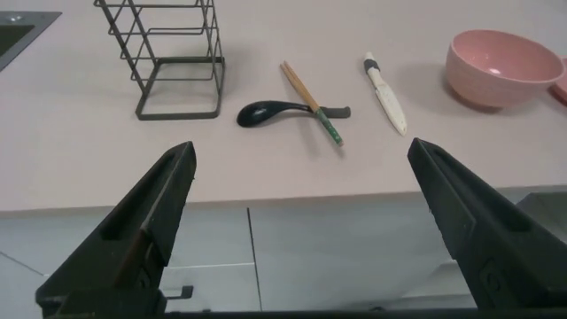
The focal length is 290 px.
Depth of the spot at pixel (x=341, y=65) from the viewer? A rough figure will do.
It's roughly 52 centimetres from the lens.

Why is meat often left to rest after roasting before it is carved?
Resting allows the juices to settle in the meat, so that less liquid is lost when it is carved.

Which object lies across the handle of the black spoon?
A thin stick-like object, partly tan and partly green, lies across the handle of the black spoon.

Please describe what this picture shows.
The picture shows a robot gripper's two dark fingers in front of a light-coloured counter holding a few utensils, a black wire rack and a pink bowl.

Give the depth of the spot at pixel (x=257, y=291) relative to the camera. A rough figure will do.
It's about 67 centimetres away.

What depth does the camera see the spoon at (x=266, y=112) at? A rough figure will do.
The depth is 39 centimetres.

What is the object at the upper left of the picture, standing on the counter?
A black wire rack.

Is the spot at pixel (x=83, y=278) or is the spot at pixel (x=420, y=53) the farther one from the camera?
The spot at pixel (x=420, y=53) is further away.

